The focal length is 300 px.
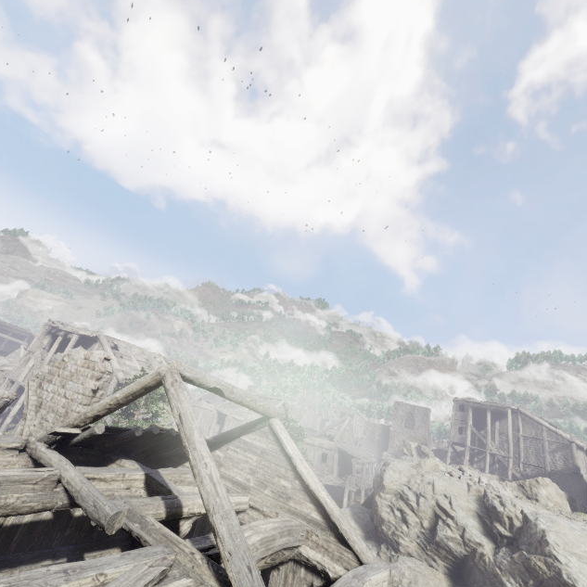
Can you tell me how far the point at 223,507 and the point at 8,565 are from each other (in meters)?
8.41

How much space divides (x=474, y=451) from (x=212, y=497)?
4438cm

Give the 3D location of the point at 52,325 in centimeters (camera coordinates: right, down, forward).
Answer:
(-2211, 301, 2707)

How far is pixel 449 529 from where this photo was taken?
1390 centimetres

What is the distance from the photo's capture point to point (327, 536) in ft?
26.9

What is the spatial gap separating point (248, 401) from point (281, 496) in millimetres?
3060

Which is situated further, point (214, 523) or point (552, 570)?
point (552, 570)

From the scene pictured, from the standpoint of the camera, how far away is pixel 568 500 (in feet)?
57.9

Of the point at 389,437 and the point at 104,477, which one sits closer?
the point at 104,477

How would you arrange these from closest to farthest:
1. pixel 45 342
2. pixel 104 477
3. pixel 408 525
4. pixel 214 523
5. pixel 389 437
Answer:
pixel 214 523
pixel 104 477
pixel 408 525
pixel 45 342
pixel 389 437

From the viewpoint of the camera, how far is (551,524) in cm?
1188

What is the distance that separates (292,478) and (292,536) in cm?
165

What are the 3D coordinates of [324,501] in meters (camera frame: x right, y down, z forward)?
(0.87, 6.00, 8.52)

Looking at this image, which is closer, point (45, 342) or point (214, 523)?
point (214, 523)

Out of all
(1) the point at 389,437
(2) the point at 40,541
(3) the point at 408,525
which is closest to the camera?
(2) the point at 40,541

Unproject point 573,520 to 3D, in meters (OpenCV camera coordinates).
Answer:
(12.09, 9.87, 12.89)

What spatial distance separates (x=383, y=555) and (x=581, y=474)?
96.5 feet

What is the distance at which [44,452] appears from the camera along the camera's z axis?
821 cm

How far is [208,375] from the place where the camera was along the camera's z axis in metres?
8.61

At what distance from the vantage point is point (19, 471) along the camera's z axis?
6.62m

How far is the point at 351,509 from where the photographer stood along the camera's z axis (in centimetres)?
1881

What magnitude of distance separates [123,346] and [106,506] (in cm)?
2682

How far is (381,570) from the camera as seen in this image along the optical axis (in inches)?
276
